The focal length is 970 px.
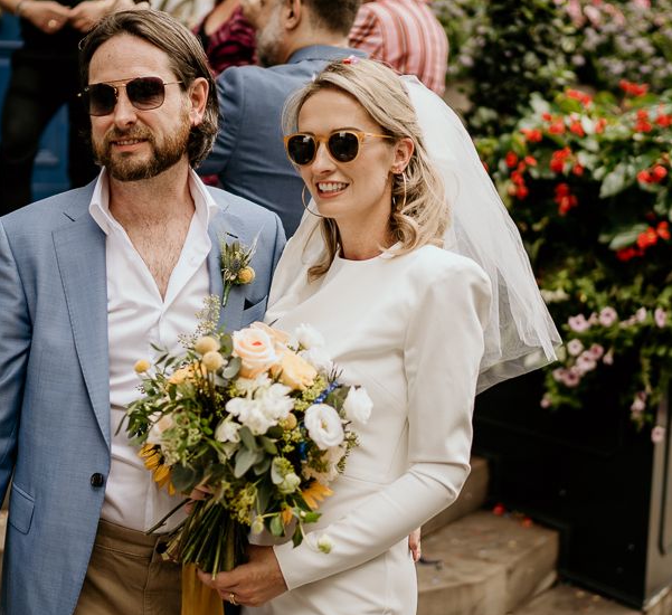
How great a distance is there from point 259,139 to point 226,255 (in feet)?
2.86

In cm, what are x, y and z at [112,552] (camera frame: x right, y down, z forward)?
(-51, 56, 220)

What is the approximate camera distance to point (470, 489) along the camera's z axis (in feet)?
15.4

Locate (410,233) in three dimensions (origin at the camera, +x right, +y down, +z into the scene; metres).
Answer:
(0.16, -0.16, 2.08)

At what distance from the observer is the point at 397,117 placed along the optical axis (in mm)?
2095

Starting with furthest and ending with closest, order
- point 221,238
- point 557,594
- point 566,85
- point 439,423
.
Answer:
point 566,85 → point 557,594 → point 221,238 → point 439,423

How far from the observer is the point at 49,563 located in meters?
2.12

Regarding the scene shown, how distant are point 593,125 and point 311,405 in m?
2.97

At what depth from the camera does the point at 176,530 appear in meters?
2.15

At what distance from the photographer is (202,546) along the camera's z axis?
1.98m

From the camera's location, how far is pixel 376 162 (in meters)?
2.08

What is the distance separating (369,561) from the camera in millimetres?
2056

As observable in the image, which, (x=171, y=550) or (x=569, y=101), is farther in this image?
(x=569, y=101)

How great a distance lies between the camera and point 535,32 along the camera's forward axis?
5898mm

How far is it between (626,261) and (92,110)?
2.68 meters

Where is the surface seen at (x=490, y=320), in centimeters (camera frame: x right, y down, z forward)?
(37, 3, 231)

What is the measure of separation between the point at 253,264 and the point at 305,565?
78 centimetres

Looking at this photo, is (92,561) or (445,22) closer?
(92,561)

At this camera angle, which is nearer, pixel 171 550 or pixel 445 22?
pixel 171 550

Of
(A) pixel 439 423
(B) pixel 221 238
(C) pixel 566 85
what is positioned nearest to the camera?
(A) pixel 439 423

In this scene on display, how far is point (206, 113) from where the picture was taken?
2.40 meters

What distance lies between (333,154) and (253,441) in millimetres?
649

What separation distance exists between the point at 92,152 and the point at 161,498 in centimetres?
83
